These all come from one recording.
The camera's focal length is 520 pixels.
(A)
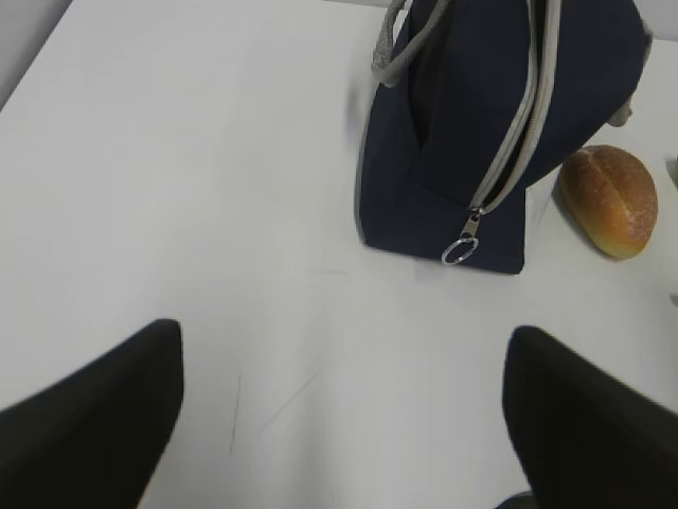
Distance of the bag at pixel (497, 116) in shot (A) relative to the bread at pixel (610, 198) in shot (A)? 19.9 cm
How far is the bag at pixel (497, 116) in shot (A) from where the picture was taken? 30.0 cm
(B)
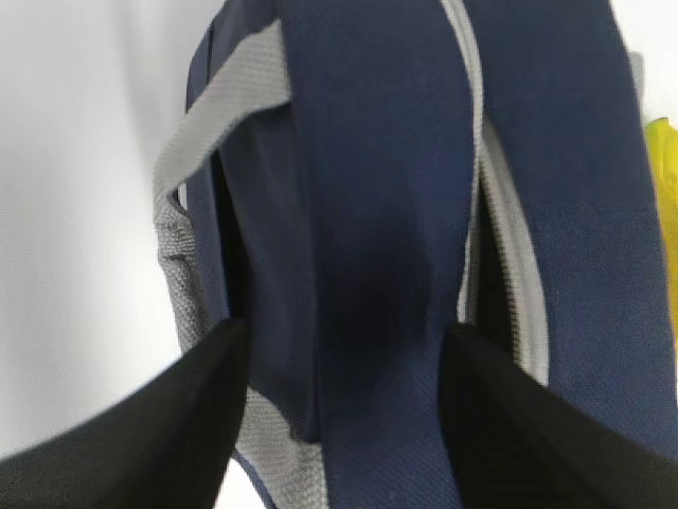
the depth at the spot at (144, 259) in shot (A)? 40.5 cm
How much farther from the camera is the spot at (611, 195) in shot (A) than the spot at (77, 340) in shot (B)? 11.9 cm
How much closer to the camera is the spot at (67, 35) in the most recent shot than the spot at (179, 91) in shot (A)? 21.3 cm
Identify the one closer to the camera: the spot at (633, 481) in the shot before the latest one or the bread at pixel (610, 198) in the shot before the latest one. the spot at (633, 481) in the shot before the latest one
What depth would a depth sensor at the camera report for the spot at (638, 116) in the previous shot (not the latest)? 57.5 cm
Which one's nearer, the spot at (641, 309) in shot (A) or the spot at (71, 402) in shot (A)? the spot at (71, 402) in shot (A)
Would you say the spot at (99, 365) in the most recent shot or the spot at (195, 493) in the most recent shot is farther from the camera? the spot at (99, 365) in the most recent shot
